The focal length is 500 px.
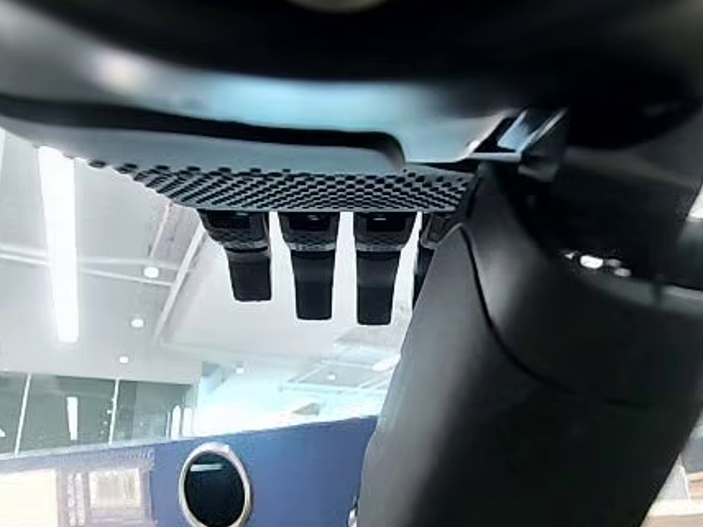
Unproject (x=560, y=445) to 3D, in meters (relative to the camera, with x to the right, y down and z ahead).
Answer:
(0.025, 0.022, 0.058)

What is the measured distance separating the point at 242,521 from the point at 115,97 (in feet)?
0.442

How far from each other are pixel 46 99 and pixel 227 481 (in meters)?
0.132

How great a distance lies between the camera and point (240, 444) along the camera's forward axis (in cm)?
15.3

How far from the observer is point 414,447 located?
67mm

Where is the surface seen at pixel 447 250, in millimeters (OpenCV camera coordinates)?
(13, -2, 67)

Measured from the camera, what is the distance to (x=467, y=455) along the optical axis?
62 millimetres

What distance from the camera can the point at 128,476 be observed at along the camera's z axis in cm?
16.8

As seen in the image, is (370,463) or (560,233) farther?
(370,463)

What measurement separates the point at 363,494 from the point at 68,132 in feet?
0.223

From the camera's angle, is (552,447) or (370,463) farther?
(370,463)

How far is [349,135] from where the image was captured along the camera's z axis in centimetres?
6.5

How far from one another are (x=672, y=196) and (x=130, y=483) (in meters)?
0.177

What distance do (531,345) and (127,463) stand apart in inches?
6.27

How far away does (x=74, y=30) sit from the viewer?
0.176ft

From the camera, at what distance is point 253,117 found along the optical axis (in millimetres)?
62

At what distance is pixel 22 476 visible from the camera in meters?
0.189

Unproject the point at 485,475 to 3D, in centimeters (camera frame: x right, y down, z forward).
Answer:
(1.7, 2.7, 6.2)

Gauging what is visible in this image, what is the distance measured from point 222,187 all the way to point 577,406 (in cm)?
6.3

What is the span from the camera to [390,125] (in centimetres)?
6.3

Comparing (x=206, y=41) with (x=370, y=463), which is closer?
(x=206, y=41)
